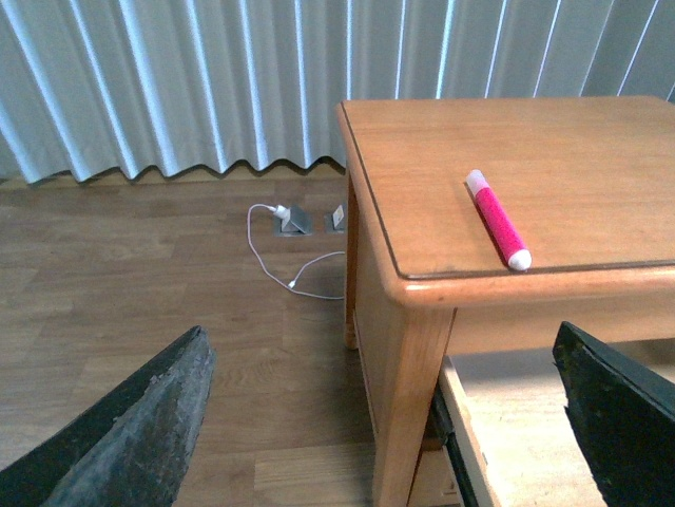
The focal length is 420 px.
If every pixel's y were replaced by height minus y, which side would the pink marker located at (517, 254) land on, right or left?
right

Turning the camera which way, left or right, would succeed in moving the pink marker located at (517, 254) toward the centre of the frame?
right

